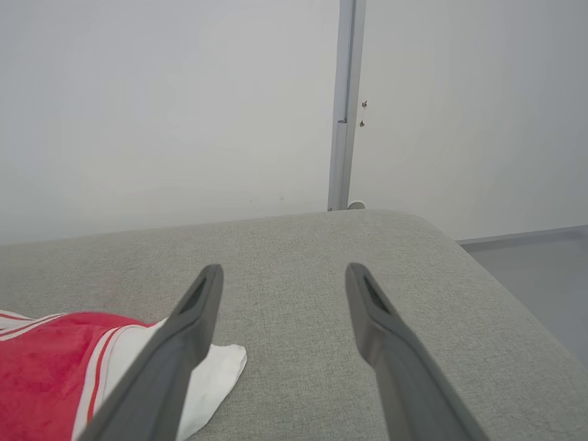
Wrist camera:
Query: For this image, determine the depth of pixel (409,309).
Result: About 30.7 cm.
Query: Do you see a vertical metal strip anywhere? Write 1 for yes and 0 for no.
Result: 1
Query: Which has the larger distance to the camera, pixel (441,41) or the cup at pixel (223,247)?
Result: No cup in view, so I can't say.
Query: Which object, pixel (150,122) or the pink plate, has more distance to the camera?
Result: I'd need a view that shows the pink plate, and this one doesn't.
Query: Does this frame include the white wall? Write 1 for yes and 0 for no.
Result: 1
